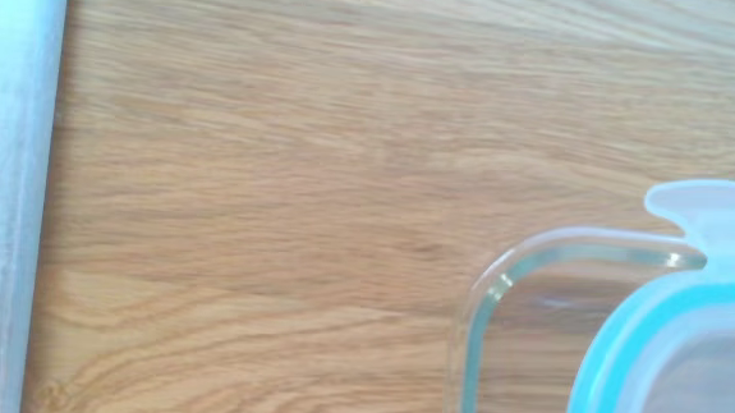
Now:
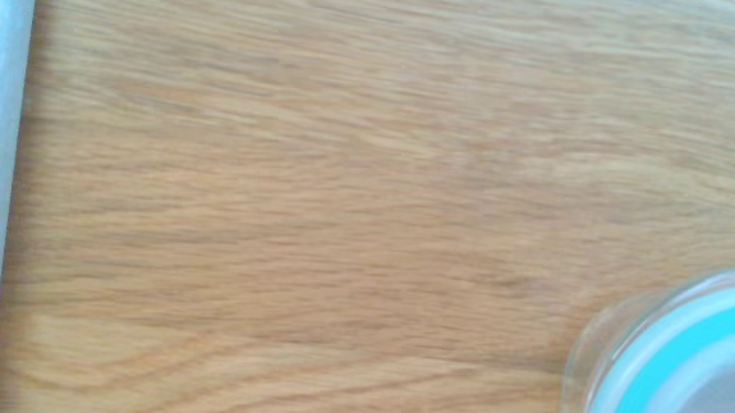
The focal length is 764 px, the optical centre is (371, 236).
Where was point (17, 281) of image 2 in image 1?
[51, 246]
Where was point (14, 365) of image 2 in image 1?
[49, 308]
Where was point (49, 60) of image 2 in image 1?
[73, 86]
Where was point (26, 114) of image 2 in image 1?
[56, 124]
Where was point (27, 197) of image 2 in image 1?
[58, 184]
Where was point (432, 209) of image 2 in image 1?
[361, 192]
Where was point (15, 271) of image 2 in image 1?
[51, 241]
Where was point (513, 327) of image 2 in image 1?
[426, 283]
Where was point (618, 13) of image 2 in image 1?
[500, 41]
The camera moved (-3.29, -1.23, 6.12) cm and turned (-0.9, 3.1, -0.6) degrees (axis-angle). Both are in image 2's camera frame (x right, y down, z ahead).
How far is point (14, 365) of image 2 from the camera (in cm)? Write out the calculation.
Match in image 1: (49, 308)
Lens distortion: small
With the camera's turn undone = (49, 308) rotated by (0.9, -3.1, 0.6) degrees = (-1, 294)
Shift in y = 294 − 365 = -71 px
Pixels from centre = 294 − 236 = 58 px
Depth = (focal length × move down − pixels from centre × move ahead) / shift = (764 × (-1.23) − 58 × 6.12) / (-71) = (-939.72 − 354.96) / (-71) = -1294.68 / (-71) = 18.2 cm
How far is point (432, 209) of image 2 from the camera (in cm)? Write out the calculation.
Match in image 1: (361, 192)
Lens distortion: small
With the camera's turn undone = (361, 192) rotated by (0.9, -3.1, 0.6) degrees = (320, 180)
Shift in x = 320 − 432 = -112 px
Pixels from centre = 320 − 371 = -51 px
Depth = (focal length × move right − pixels from centre × move ahead) / shift = (764 × (-3.29) − (-51) × 6.12) / (-112) = (-2513.56 − (-312.12)) / (-112) = -2201.44 / (-112) = 19.7 cm
